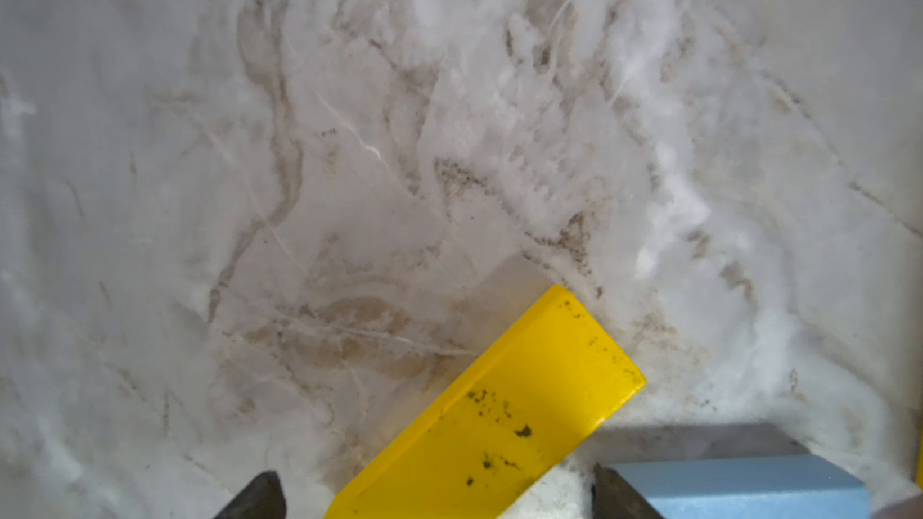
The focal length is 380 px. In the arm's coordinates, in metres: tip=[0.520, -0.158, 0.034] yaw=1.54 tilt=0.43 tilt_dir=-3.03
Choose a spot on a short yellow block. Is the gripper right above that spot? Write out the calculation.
Short yellow block: pixel (487, 432)
Where the gripper would land: (438, 479)
Error right in the image ≈ 0.013 m
Error up in the image ≈ 0.012 m
Image right, in the arm's axes = (cos(yaw), sin(yaw)) = (cos(1.54), sin(1.54)) = (0.031, 1.000)
Image up, in the arm's axes = (-sin(yaw), cos(yaw)) = (-1.000, 0.031)
Move = error right × image right + error up × image up = 0.013 × (0.031, 1.000) + 0.012 × (-1.000, 0.031) = (-0.012, 0.013) m
New position = tip + move = (0.520, -0.158) + (-0.012, 0.013) = (0.508, -0.145) m
Length of the move = √((-0.012)² + 0.013²) = 0.018 m
Lined up (within 0.02 m)? 0.018 < 0.02, so yes
